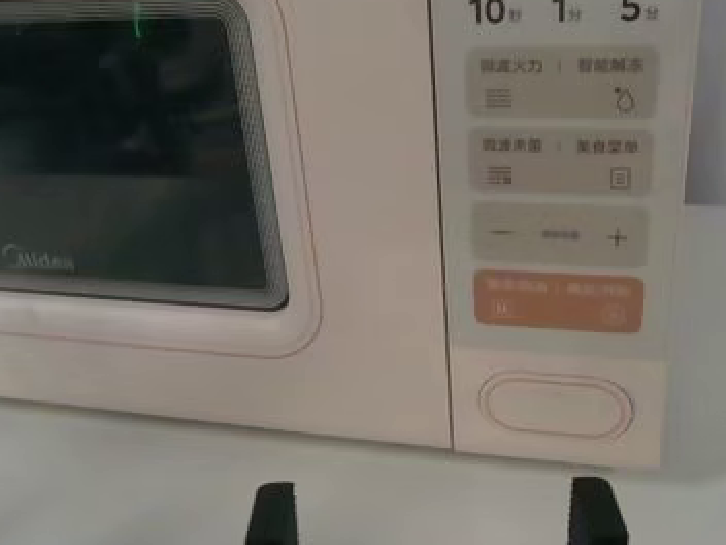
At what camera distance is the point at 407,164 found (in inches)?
10.99

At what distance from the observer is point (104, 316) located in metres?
0.357

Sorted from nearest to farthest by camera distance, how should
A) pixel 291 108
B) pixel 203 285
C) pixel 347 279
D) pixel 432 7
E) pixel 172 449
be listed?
pixel 432 7 → pixel 291 108 → pixel 347 279 → pixel 203 285 → pixel 172 449

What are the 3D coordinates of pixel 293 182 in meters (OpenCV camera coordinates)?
(-0.025, -0.033, 0.298)

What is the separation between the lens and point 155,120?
1.000 feet

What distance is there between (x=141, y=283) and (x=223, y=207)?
0.197ft

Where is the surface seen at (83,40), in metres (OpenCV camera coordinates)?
(-0.101, -0.084, 0.294)

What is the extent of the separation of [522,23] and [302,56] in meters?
0.074

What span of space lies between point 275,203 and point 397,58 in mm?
76

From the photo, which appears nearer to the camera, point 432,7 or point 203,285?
point 432,7

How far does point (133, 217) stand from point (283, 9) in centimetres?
11.4

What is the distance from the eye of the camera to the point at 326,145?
11.25 inches

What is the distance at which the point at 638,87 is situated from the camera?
245mm

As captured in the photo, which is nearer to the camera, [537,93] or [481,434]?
[537,93]

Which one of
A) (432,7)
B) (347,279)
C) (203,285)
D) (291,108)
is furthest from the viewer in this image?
(203,285)

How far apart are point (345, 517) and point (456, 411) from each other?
0.062 metres

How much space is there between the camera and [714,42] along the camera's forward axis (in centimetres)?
56.8

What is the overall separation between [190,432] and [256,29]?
0.649 feet

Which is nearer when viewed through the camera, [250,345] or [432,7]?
[432,7]

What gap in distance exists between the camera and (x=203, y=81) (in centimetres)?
29.0

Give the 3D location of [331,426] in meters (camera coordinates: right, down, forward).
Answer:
(-0.013, 0.065, 0.351)

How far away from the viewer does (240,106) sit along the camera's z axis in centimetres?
29.0

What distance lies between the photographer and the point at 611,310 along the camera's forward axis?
285mm
